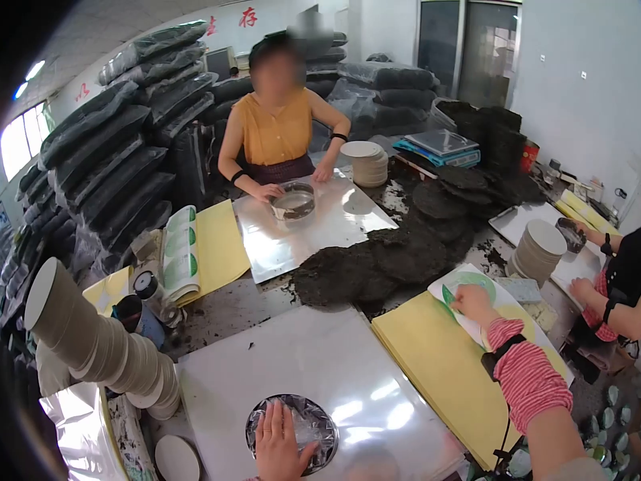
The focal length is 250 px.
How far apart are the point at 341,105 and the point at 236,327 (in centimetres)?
180.5

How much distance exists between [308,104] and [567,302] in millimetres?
1291

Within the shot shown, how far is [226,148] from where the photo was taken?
986 mm

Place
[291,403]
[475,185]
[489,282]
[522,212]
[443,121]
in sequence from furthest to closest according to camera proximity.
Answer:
[443,121]
[522,212]
[475,185]
[489,282]
[291,403]

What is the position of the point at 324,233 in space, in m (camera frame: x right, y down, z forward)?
(0.013, -0.024, 0.837)

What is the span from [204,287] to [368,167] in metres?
0.75

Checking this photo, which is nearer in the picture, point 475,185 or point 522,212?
point 475,185

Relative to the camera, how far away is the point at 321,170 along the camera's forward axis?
1.06 metres

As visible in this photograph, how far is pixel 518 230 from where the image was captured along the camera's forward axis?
74.2 cm

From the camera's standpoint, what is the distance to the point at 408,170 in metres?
1.07

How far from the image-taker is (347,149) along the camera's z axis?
0.95m

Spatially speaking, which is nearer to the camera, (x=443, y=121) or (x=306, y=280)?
(x=306, y=280)

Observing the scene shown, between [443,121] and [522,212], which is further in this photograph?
[443,121]

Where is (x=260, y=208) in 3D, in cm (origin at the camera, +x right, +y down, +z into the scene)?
(-25.5, -13.4, 101.6)

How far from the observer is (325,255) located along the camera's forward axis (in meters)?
0.70

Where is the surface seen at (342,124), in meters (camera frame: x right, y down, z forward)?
(0.088, -0.547, 1.077)

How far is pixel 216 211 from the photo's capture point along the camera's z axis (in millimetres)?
1002

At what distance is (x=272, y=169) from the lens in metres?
1.07

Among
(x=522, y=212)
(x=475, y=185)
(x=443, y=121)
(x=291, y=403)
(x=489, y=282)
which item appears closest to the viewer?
(x=291, y=403)

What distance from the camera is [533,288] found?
0.49 metres

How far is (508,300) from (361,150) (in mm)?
759

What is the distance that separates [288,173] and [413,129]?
1.74m

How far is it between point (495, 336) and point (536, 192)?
970 mm
